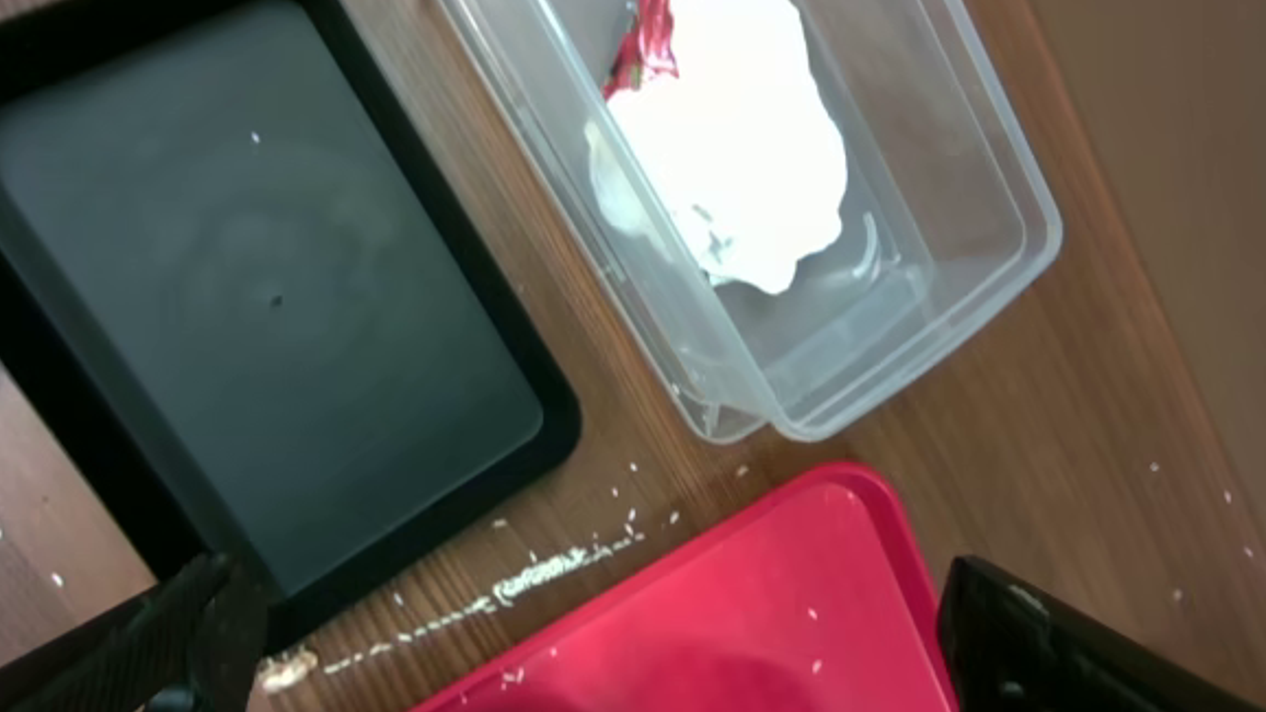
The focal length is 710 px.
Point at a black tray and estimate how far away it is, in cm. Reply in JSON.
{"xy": [277, 358], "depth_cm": 33.2}
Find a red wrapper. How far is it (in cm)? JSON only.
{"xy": [647, 62], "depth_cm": 36.2}
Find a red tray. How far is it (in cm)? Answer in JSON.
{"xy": [767, 634], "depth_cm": 40.6}
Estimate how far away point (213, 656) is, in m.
0.084
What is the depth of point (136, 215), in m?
0.315
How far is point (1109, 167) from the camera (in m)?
0.493
